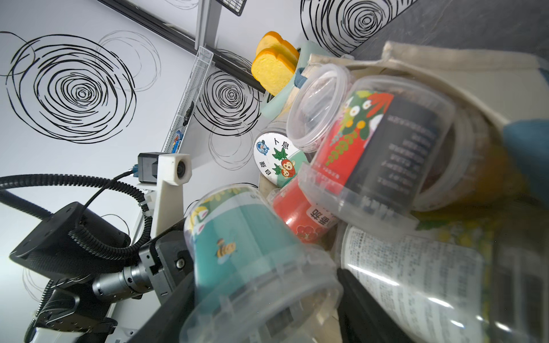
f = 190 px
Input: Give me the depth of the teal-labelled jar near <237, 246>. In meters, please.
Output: 0.08m
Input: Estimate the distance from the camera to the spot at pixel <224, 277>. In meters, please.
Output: 0.07m
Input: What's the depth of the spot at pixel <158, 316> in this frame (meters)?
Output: 0.07m
